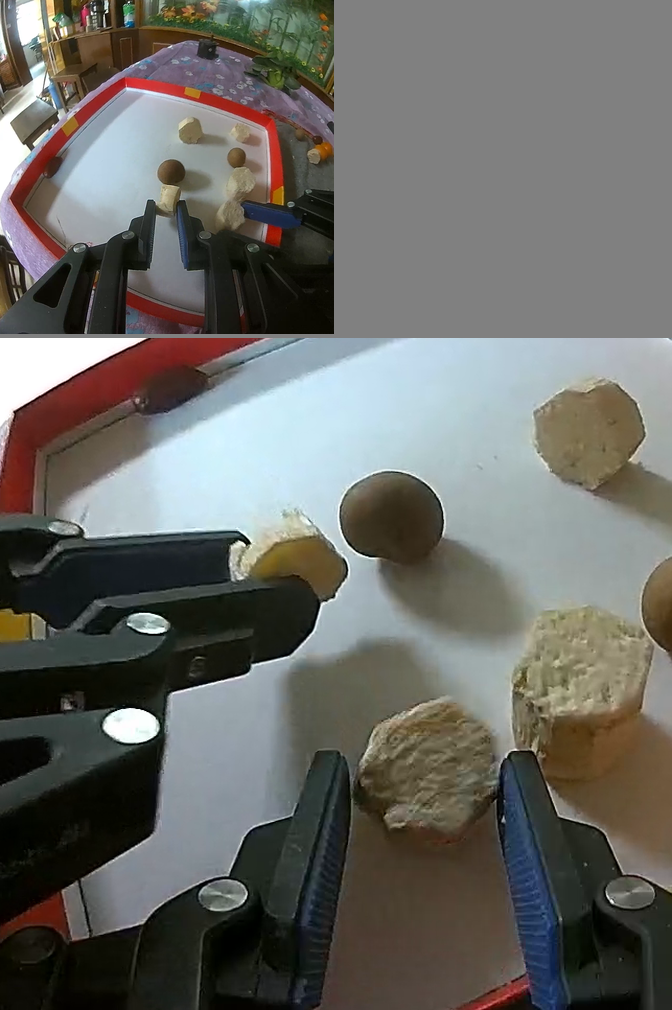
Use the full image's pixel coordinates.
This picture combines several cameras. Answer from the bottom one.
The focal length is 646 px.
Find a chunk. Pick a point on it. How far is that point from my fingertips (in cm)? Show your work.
Where the fingertips would meet: pixel (419, 787), depth ~ 12.9 cm
Chunk: pixel (428, 772), depth ~ 11.1 cm
Forward = object depth - fingertip depth = 11.1 - 12.9 = -1.8 cm
Right of the fingertips ~ 0.2 cm
Down from the fingertips ~ -0.8 cm
Distance = sqrt(forward**2 + right**2 + down**2) = sqrt((-1.8)**2 + 0.2**2 + (-0.8)**2) = 2.0 cm
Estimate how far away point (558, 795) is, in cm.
13.0
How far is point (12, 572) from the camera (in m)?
0.112
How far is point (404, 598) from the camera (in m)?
0.165
